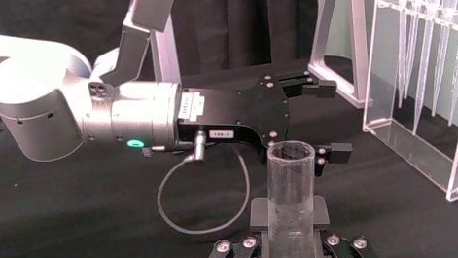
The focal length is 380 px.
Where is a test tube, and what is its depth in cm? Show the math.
Location: (284, 236)
Opposite edges: (268, 214), (312, 214)
Size in the image = 312 − 268 = 44 px
True size ≈ 1.7 cm
Depth = focal length × true size / size in the image = 380 × 1.7 / 44 = 14.7 cm
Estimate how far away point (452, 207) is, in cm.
39.5
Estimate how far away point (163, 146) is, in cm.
33.6
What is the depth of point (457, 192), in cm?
40.4
